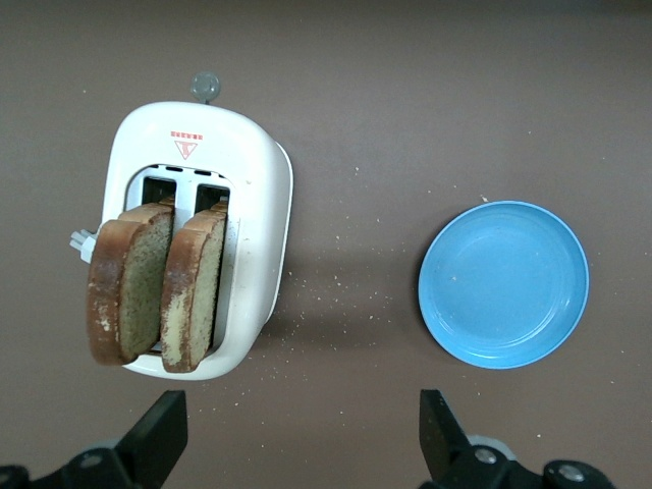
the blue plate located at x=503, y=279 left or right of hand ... right
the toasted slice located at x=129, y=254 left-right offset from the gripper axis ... 11.2 cm left
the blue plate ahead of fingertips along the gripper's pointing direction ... 31.0 cm
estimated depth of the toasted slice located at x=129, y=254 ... 24.1 cm
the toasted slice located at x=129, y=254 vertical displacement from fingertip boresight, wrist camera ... 5.2 cm up
